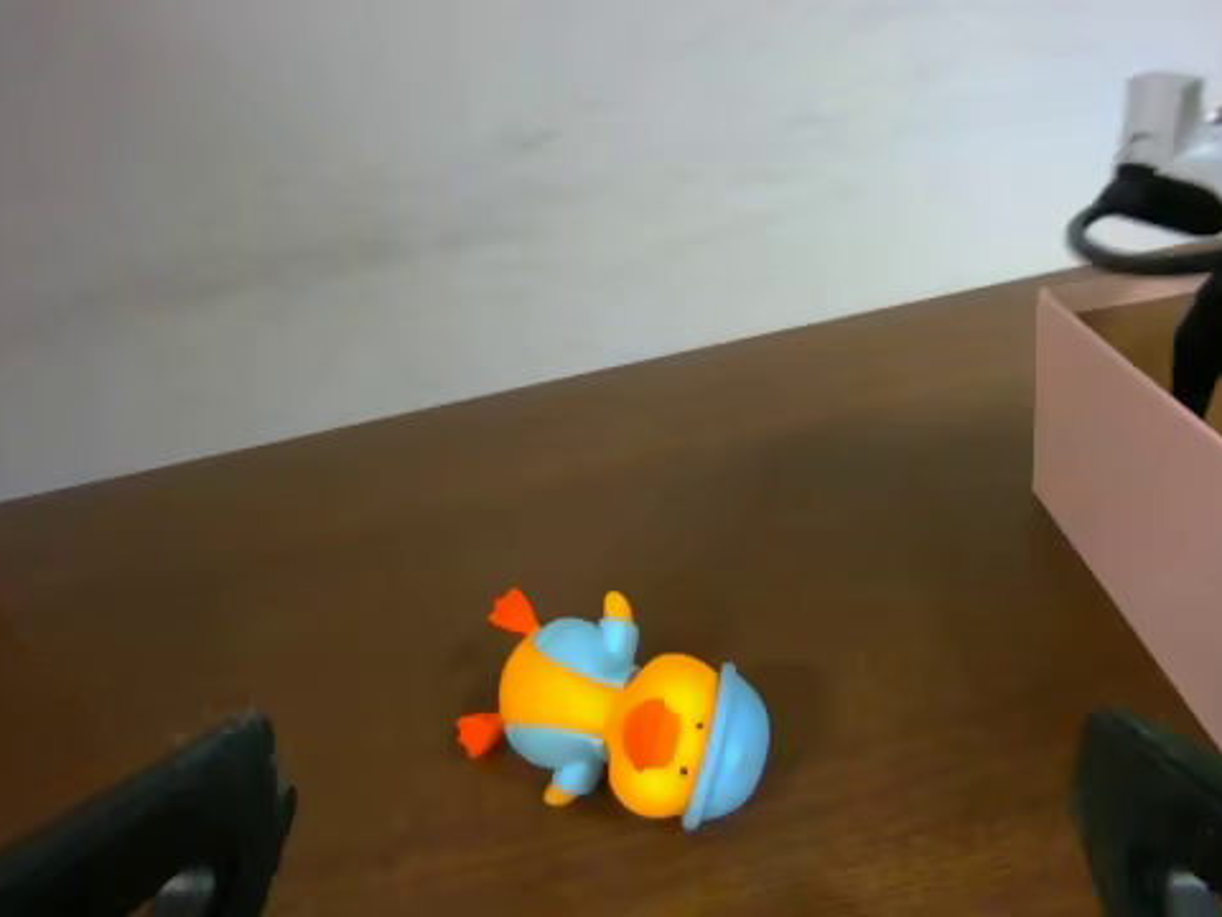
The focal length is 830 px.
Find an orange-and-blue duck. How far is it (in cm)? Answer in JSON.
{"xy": [660, 724], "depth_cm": 26.9}
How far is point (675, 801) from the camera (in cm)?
26.6
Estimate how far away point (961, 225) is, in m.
0.604
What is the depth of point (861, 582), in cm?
36.5
